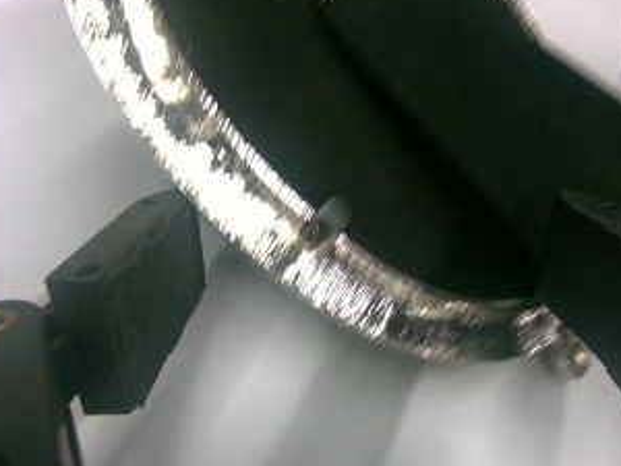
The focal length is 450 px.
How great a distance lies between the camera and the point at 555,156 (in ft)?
0.380

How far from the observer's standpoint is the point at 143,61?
0.081 metres

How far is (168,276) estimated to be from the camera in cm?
7.9

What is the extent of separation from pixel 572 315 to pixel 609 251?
15mm

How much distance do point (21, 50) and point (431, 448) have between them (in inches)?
6.06

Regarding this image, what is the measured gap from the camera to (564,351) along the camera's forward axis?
131 millimetres

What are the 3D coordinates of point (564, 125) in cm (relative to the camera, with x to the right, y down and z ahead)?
(6.9, -2.9, 11.6)

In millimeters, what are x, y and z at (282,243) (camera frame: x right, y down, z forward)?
(-5, 2, 82)

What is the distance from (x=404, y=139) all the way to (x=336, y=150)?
0.066 ft

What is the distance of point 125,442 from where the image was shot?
9.1 cm

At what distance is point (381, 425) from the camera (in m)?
0.107

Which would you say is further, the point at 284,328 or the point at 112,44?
the point at 284,328

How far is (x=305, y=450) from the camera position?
0.327 feet

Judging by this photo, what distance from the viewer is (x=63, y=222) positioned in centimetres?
10.9

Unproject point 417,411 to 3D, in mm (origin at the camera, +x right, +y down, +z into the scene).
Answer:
(27, 45, 112)

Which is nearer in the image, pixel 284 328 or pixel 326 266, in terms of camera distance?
pixel 326 266

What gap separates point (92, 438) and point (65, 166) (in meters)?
0.066

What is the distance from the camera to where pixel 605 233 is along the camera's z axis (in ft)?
0.237

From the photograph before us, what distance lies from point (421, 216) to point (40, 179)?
0.092 m

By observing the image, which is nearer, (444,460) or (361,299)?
(361,299)
